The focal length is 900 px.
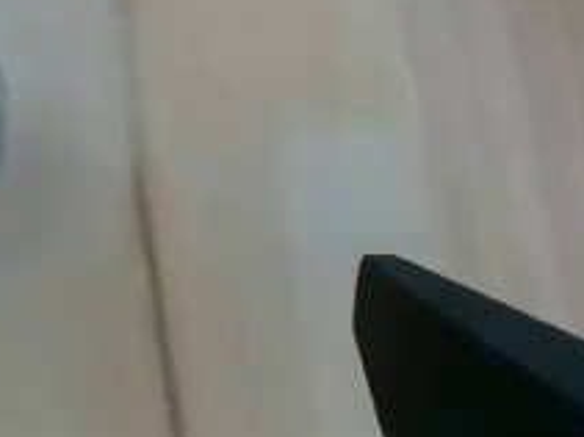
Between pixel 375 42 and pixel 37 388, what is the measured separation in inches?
3.38

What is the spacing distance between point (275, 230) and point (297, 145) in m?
0.016

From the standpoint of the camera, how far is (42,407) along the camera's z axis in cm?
15.6

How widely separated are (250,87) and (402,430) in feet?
0.255

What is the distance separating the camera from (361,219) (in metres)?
0.165

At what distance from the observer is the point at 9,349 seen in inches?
6.13

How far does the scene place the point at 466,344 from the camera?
8.9 centimetres

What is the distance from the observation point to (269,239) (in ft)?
0.534

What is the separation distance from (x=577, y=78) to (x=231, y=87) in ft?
0.198

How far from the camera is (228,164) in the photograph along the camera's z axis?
0.530 feet

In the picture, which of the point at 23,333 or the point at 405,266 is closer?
the point at 405,266

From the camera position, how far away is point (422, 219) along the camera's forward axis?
0.167 metres

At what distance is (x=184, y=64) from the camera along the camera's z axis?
160 millimetres

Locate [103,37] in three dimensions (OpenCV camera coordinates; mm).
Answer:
(-34, -33, 158)

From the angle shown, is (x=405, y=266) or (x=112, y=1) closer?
(x=405, y=266)

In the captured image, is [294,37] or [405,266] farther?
[294,37]

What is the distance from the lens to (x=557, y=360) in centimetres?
8.5

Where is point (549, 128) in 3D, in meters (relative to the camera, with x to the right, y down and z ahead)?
(0.043, -0.016, 0.170)

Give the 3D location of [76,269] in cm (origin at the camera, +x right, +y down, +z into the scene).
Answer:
(-3.8, 0.9, 15.7)

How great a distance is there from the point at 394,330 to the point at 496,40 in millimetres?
84
